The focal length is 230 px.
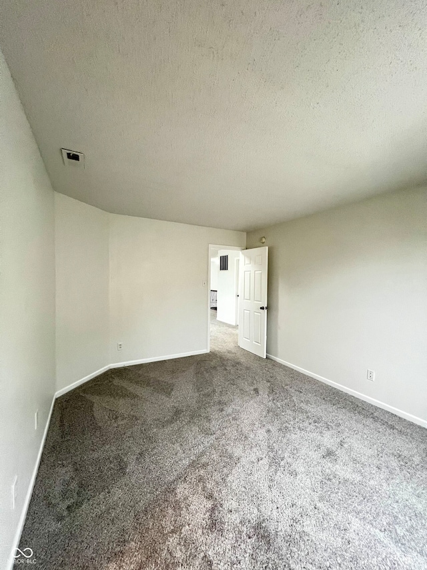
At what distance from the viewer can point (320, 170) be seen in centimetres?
207

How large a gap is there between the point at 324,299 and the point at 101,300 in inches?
130

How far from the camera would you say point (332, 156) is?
1.85 m

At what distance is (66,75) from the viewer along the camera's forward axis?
113 centimetres

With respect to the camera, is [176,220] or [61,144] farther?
[176,220]

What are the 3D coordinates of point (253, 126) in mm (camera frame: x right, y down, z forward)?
(261, -1039, 1493)

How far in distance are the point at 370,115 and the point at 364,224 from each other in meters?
1.72

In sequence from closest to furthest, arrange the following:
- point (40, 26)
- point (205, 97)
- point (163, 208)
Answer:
point (40, 26), point (205, 97), point (163, 208)

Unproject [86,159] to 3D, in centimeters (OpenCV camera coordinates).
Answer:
(-109, -107, 194)

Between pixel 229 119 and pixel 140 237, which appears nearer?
pixel 229 119

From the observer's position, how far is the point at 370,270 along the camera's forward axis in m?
2.75

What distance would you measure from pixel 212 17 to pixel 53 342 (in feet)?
9.62

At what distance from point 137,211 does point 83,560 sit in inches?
135

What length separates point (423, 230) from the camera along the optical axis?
2338mm

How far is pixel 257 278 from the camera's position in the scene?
4359 mm

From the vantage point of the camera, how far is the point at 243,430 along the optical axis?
2.20 meters

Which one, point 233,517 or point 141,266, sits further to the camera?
point 141,266

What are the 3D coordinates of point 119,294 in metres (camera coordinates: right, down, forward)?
(-1.53, 0.15, 3.68)

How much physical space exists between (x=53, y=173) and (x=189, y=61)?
188 centimetres

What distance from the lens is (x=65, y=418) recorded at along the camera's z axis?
7.69ft

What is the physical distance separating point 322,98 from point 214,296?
9.75 m

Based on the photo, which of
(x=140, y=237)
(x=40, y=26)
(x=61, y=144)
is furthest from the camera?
(x=140, y=237)

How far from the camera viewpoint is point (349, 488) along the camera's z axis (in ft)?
5.26
